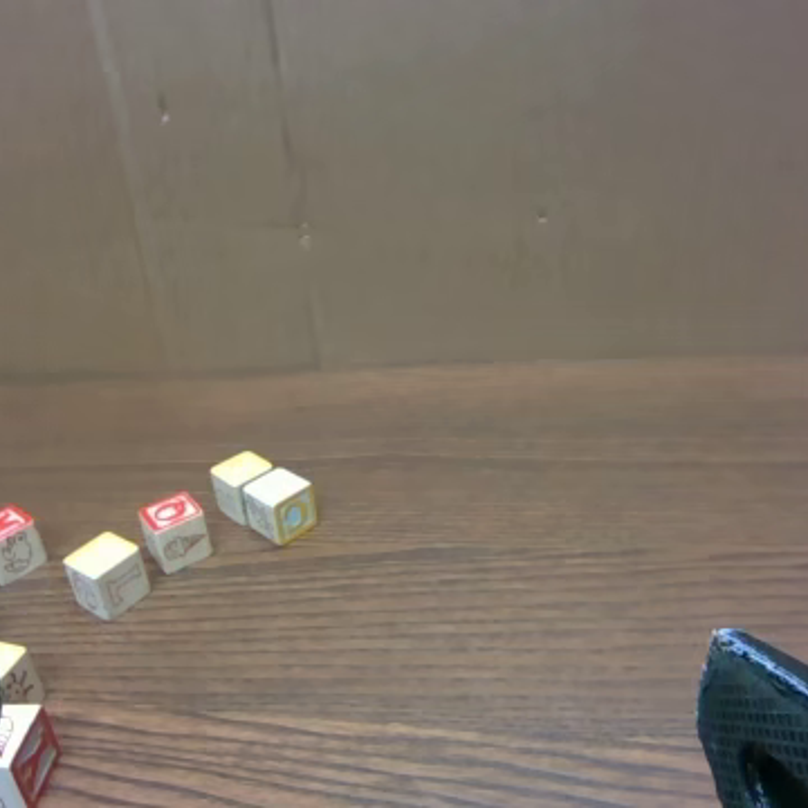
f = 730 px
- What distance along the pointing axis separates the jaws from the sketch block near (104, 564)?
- About 23.9 cm.
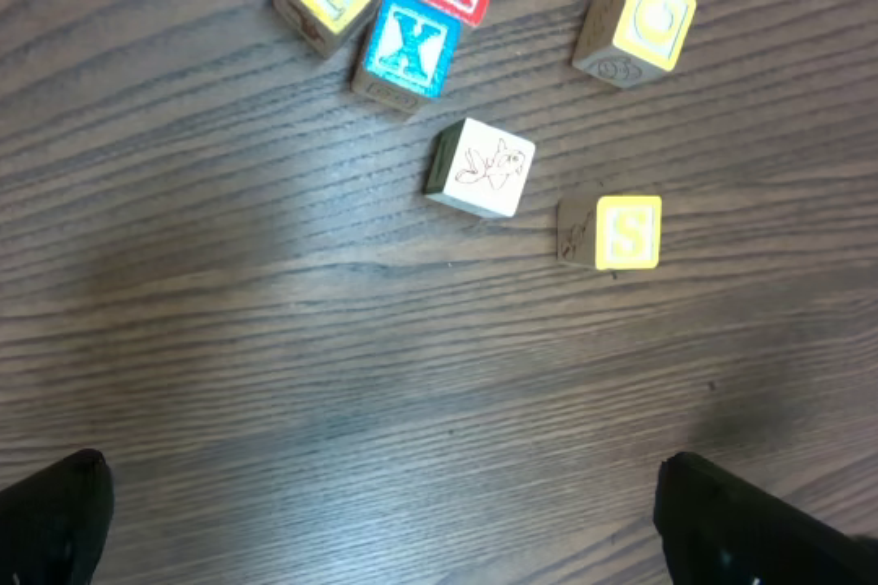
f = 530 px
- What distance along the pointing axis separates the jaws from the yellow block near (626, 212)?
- About 13.7 cm.
